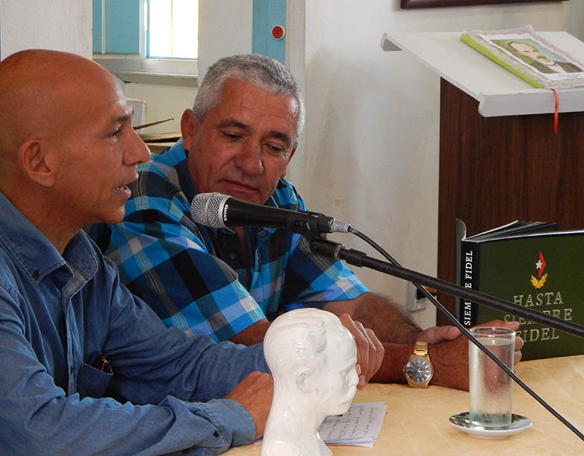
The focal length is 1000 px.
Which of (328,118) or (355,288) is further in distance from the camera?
(328,118)

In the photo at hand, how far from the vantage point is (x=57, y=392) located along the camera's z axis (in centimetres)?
134

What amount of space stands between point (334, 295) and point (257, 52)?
3.70 feet

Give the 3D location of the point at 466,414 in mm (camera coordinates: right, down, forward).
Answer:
(271, 291, 1561)

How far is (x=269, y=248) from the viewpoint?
2.28 m

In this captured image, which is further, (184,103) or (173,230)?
(184,103)

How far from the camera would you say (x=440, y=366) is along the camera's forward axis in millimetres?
1771

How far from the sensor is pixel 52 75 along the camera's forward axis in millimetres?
1530

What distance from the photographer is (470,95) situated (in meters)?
2.85

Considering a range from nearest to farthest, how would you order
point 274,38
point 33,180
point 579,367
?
point 33,180 → point 579,367 → point 274,38

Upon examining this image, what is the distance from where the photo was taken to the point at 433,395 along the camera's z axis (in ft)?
5.63

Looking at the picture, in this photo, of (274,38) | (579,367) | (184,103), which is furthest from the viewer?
(184,103)

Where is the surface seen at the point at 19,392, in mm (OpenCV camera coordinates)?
(-355, 215, 1299)

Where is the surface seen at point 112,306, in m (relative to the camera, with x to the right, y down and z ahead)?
(-0.30, 0.13, 1.70)

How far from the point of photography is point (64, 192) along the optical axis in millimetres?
1561

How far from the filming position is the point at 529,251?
1.92 meters

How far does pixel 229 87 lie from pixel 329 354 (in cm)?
110

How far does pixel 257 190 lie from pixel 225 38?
122 cm

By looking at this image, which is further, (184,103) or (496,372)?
(184,103)

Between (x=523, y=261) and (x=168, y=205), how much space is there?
0.72 meters

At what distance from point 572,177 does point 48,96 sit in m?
2.13

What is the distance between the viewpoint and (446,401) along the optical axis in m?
1.68

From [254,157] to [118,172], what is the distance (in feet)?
2.08
